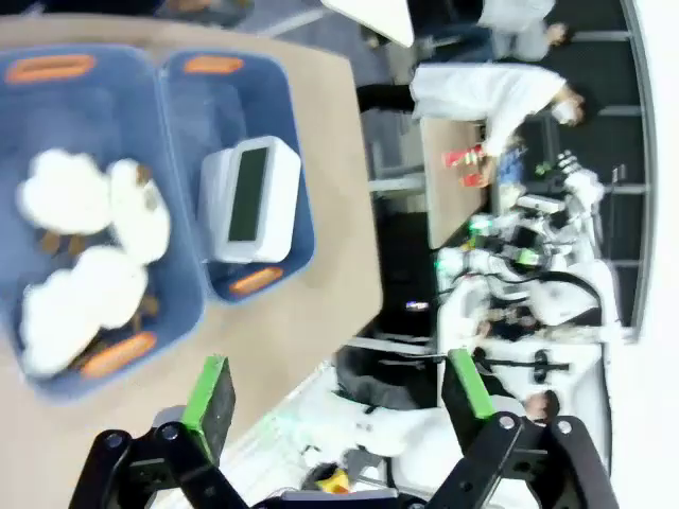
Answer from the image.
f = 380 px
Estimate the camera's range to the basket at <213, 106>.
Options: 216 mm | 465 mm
465 mm
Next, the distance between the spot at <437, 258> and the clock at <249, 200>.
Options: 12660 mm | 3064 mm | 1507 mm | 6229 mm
1507 mm
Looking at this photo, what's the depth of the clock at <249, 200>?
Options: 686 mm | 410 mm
410 mm
